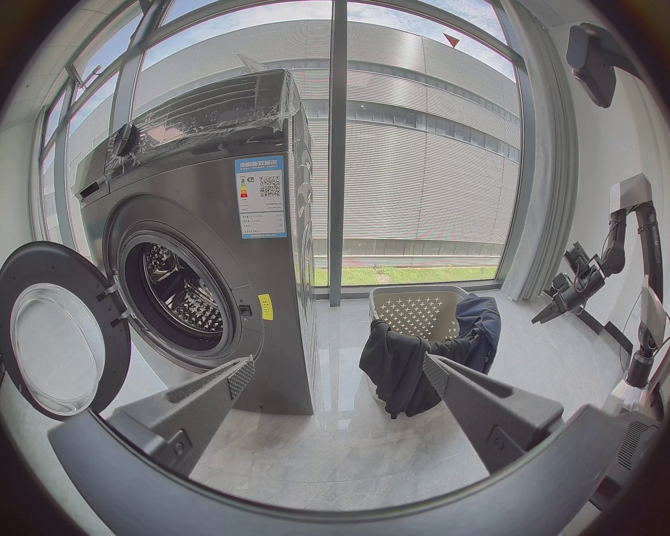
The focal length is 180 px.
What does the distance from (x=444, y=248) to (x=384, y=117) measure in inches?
36.87

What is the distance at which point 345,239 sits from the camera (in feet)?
3.585

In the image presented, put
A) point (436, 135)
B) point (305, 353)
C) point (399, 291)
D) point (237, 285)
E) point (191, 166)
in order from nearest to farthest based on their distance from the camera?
point (191, 166) → point (237, 285) → point (305, 353) → point (399, 291) → point (436, 135)

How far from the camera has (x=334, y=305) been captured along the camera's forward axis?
109.1cm

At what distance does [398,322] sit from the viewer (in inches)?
26.66

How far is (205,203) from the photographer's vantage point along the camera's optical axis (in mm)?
221

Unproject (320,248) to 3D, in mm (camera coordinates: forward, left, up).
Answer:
(1046, 79, 109)

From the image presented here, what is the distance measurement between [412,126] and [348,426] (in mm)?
1417

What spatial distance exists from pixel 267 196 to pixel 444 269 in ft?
4.545

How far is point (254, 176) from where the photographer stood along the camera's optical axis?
0.211 metres

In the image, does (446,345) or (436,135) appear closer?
(446,345)

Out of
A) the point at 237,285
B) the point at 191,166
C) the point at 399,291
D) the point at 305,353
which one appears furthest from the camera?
the point at 399,291

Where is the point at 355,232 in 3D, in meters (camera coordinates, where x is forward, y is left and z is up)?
(1.077, -0.128, 0.210)

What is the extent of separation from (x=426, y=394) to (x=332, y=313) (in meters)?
0.670

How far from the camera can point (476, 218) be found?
3.541 feet

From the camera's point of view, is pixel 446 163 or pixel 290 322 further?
pixel 446 163

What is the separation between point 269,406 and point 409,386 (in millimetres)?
422

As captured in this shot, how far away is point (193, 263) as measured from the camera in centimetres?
26.4

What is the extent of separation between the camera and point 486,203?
3.389ft

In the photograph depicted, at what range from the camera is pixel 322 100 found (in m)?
0.698

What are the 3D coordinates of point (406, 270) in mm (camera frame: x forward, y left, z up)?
(1224, -508, -20)

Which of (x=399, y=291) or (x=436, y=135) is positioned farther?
(x=436, y=135)

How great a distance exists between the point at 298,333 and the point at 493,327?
51.2 centimetres
